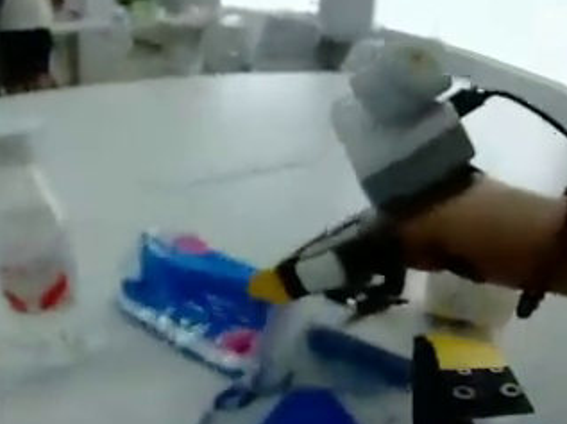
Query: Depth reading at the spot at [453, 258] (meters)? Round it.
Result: about 0.2 meters
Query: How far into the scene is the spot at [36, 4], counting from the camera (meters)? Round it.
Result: about 1.8 meters
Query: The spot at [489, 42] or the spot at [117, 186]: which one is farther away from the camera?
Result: the spot at [489, 42]
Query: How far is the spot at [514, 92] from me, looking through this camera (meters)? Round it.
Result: about 2.0 meters
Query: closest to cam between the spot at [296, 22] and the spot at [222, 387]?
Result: the spot at [222, 387]
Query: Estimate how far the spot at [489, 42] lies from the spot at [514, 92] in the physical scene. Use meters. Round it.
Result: about 0.4 meters
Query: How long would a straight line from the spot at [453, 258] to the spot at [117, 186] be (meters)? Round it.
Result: about 0.4 meters
